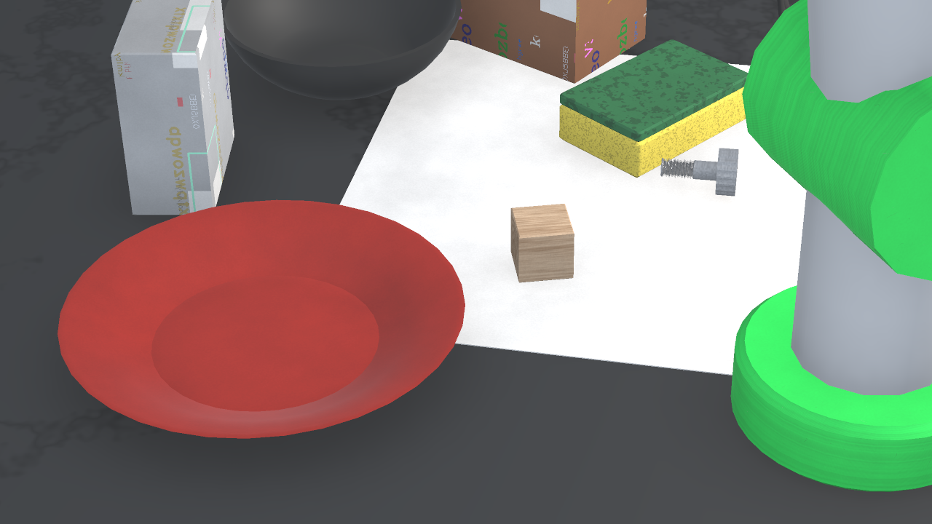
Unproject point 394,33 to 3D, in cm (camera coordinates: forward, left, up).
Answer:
(112.1, 4.2, 13.3)

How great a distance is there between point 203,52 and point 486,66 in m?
0.21

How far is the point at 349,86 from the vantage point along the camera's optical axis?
1.04 m

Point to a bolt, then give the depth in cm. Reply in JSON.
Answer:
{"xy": [708, 170], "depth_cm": 97.9}

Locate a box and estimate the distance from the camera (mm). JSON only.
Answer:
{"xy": [173, 104], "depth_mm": 942}

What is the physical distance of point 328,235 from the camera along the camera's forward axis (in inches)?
36.81

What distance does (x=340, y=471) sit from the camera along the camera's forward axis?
813 mm

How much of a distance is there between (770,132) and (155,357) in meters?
0.30

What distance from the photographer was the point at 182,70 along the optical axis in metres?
0.93

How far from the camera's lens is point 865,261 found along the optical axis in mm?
759

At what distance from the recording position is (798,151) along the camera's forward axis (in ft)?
2.46

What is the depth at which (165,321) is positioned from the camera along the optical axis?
896 mm

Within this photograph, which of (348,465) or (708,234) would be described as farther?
(708,234)

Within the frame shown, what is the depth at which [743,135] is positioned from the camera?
1.04 metres

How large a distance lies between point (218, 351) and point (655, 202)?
0.24 metres

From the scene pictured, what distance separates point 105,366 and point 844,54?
35.3 centimetres

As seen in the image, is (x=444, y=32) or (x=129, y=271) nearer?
(x=129, y=271)

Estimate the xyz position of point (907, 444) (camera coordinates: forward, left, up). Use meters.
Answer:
(0.777, -0.178, -0.074)

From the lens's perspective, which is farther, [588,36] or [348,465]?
[588,36]
